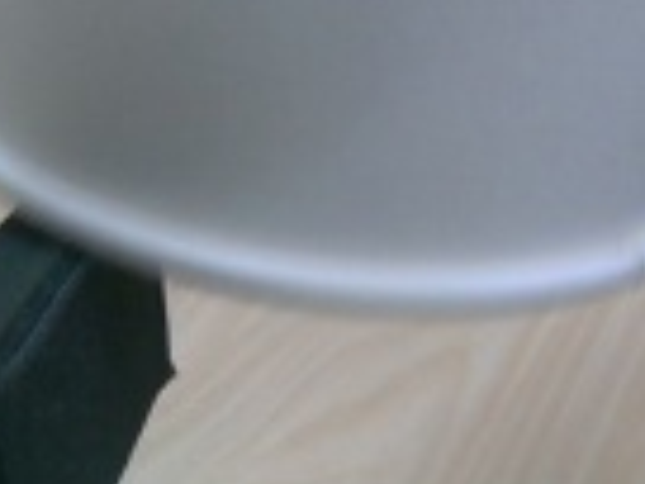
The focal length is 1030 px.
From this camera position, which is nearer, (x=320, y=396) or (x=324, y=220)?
(x=324, y=220)

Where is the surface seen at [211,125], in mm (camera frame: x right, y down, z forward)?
(-8, -9, 77)

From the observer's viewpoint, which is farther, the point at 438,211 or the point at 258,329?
the point at 258,329

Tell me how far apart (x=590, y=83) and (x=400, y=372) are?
24.1cm

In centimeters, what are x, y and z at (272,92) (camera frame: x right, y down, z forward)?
(-0.3, -1.1, 7.4)

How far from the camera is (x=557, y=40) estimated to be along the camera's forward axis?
0.07 m

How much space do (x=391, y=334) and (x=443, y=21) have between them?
10.05 inches

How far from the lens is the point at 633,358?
0.33m

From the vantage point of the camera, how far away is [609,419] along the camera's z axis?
312 millimetres

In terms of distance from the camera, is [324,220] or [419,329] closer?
[324,220]

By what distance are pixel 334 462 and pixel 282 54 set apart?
22.0 cm

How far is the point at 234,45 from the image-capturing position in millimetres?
73

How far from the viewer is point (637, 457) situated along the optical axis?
302mm

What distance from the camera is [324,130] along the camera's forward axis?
75 millimetres

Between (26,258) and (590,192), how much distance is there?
45 millimetres

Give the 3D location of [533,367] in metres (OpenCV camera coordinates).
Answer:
(0.066, 0.039, 0.321)

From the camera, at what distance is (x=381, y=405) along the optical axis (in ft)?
0.98

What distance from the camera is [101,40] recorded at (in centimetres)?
7.7

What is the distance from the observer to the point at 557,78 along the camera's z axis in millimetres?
72

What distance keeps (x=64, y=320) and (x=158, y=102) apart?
0.060 ft
